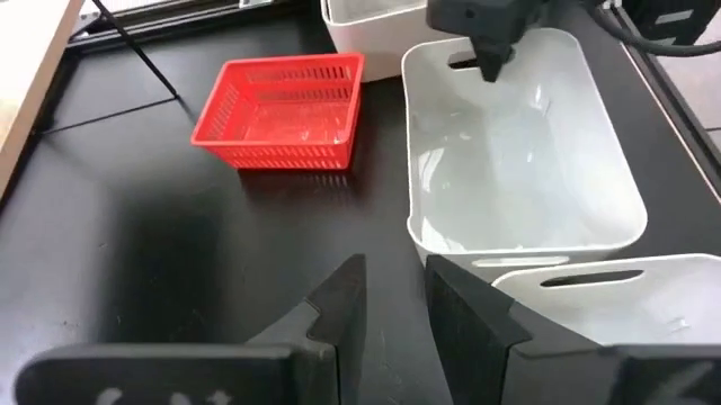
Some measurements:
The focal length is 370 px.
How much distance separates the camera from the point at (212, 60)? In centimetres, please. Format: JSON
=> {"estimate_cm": 47.9}
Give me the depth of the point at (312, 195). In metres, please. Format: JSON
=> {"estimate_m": 0.348}
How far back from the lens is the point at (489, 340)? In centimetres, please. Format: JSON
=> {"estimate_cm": 6.4}
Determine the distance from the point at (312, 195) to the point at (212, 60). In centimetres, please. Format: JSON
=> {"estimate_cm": 27.1}
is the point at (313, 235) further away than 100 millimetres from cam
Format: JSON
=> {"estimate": true}
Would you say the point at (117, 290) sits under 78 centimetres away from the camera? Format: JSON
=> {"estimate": true}
